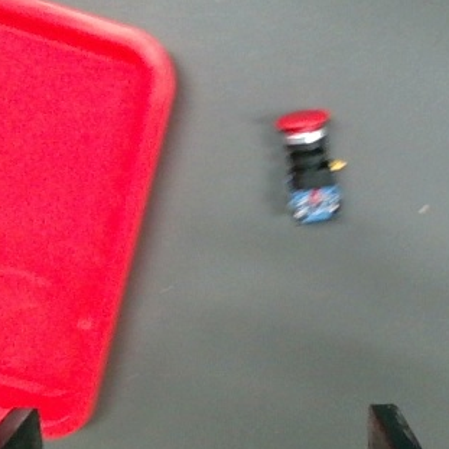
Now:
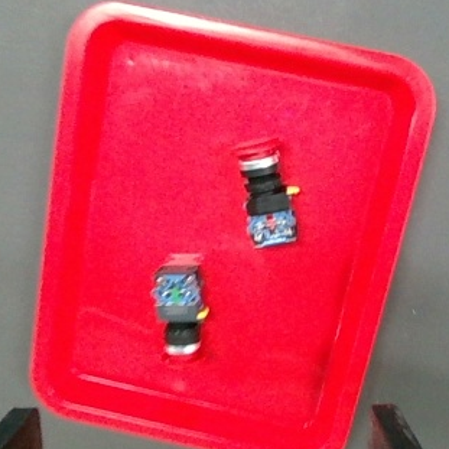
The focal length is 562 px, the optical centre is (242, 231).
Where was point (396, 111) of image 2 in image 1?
[142, 86]
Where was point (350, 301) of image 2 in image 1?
[98, 272]
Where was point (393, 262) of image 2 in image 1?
[133, 237]
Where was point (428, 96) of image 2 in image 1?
[163, 71]
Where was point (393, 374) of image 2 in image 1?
[143, 347]
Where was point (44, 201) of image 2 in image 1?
out of view
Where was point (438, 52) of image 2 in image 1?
[187, 28]
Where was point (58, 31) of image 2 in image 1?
out of view
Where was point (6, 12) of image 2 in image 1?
out of view
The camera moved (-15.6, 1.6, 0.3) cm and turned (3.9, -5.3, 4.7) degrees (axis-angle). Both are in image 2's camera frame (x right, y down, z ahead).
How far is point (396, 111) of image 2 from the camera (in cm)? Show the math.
Same point in image 1: (142, 86)
Lens distortion: small
Without the rotation = (142, 86) rotated by (-3.9, 5.3, -4.7) degrees = (186, 134)
Shift in x = 186 - 396 = -210 px
Pixels from centre = 186 - 242 = -56 px
Depth = (focal length * move right - pixels from centre * move ahead) / shift = (562 * (-15.6) - (-56) * 0.3) / (-210) = (-8767.2 - (-16.8)) / (-210) = -8750.4 / (-210) = 41.7 cm
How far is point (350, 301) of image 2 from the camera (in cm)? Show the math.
Same point in image 1: (98, 272)
Lens distortion: small
Without the rotation = (98, 272) rotated by (-3.9, 5.3, -4.7) degrees = (157, 319)
Shift in x = 157 - 350 = -193 px
Pixels from centre = 157 - 242 = -85 px
Depth = (focal length * move right - pixels from centre * move ahead) / shift = (562 * (-15.6) - (-85) * 0.3) / (-193) = (-8767.2 - (-25.5)) / (-193) = -8741.7 / (-193) = 45.3 cm
